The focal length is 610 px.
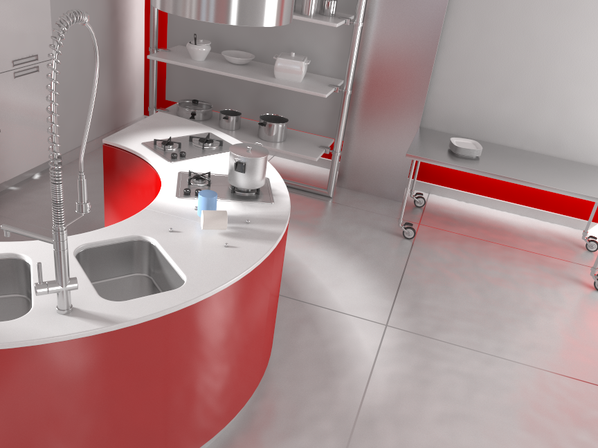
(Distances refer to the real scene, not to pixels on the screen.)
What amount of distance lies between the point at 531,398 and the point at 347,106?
2588 mm

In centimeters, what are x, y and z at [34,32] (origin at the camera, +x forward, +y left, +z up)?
(439, 185, 134)

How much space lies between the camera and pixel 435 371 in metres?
3.32

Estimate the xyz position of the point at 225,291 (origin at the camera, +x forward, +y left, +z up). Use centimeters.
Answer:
(227, 27, -25)

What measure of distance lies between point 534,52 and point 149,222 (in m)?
3.33

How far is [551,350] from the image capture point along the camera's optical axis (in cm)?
363

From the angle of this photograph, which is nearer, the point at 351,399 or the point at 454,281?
the point at 351,399

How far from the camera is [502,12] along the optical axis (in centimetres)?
450

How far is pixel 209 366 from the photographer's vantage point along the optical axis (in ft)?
7.81

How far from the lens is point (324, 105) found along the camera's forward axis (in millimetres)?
5204

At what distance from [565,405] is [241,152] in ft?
7.05

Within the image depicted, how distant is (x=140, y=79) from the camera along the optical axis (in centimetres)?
591

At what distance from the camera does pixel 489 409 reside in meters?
3.11

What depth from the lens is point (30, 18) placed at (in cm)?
432

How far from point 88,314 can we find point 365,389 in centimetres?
162

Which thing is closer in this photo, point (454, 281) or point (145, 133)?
point (145, 133)

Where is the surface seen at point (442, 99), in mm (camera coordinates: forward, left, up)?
(4885, -1148, 999)

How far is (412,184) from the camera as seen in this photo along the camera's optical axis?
202 inches

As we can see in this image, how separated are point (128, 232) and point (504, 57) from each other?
3351 millimetres

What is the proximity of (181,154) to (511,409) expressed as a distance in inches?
85.2

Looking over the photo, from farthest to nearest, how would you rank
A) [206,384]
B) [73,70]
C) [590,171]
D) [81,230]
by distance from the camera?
[73,70] → [590,171] → [81,230] → [206,384]

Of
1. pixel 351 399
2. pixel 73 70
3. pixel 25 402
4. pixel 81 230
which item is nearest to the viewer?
pixel 25 402

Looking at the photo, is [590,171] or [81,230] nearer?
[81,230]
